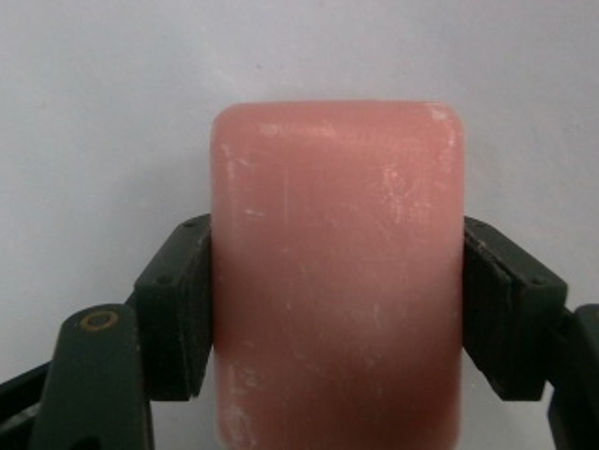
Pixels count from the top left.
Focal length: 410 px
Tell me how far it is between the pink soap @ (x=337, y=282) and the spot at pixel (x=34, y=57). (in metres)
I'd say 0.103 m.

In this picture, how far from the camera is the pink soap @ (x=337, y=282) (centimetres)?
Close to 7.0 cm.

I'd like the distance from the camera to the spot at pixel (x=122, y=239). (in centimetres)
11.0 cm from the camera.

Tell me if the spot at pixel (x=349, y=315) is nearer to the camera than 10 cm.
yes

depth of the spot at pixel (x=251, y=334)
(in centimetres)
About 7.2 cm.

